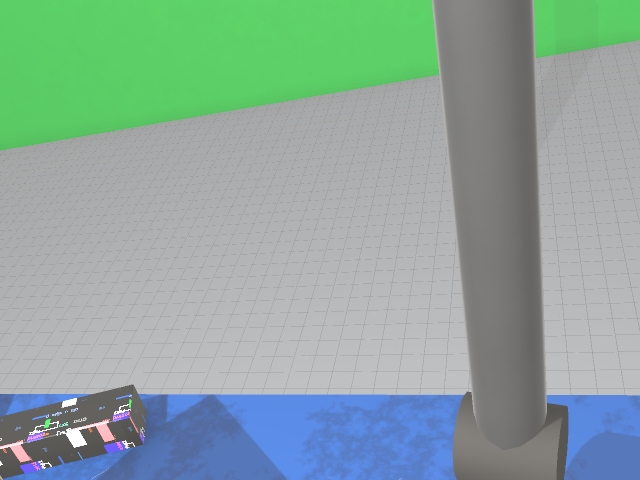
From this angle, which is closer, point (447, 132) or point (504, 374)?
point (447, 132)

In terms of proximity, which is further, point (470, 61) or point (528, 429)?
point (528, 429)

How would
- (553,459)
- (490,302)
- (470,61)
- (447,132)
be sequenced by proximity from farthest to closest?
(553,459) > (490,302) > (447,132) > (470,61)

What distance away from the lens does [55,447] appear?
2.343ft

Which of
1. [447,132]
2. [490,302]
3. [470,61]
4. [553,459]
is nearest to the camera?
[470,61]

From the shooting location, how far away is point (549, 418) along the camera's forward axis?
471mm

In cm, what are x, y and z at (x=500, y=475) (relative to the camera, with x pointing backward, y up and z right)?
(-47.5, -14.8, 11.3)

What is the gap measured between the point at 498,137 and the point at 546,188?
2036mm

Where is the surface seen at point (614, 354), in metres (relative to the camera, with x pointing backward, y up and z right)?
(-1.722, -0.261, 0.671)

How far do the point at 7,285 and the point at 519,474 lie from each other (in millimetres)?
2330

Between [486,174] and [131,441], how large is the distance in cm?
49.2

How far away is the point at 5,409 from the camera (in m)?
0.810

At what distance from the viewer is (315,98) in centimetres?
316.6

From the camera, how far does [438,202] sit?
92.92 inches

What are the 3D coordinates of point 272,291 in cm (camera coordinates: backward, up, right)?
(-217.2, -14.8, -13.7)

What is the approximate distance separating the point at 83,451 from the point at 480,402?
0.427 metres

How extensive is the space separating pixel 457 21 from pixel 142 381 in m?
1.788

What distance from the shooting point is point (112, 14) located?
3019 millimetres

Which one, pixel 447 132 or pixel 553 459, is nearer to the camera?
pixel 447 132

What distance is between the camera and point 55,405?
738mm

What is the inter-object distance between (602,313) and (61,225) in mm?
1875

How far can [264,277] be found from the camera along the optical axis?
223.4cm

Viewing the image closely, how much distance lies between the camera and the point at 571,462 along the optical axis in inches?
24.20
